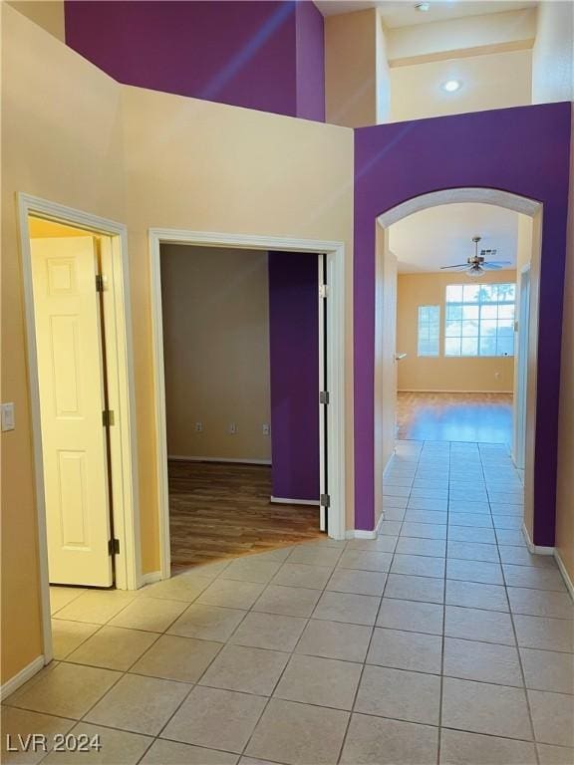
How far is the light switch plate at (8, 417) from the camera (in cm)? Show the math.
Edges: (7, 402), (8, 432)
Actual span ≈ 12.3 cm
Apparent span = sqrt((8 - 7)^2 + (432 - 402)^2) = 30 px
Focal length ≈ 530 px
Distance from the camera = focal length * actual span / apparent span = 530 * 12.3 / 30 = 217.3 cm
